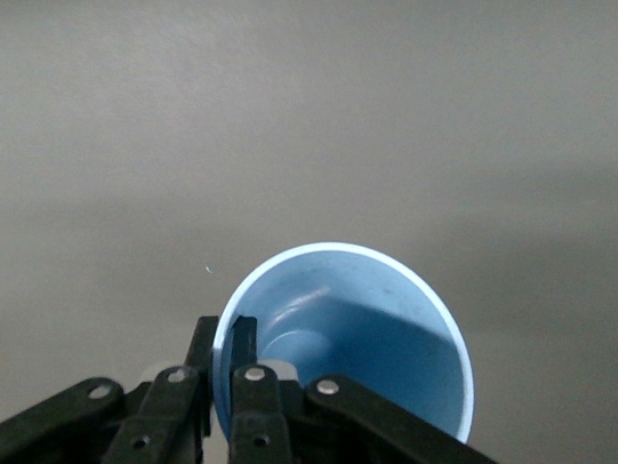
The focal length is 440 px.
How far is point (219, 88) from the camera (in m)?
0.410
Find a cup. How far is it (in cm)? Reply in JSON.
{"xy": [344, 354], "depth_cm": 20.5}
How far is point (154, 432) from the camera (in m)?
0.089
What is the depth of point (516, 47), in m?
0.340
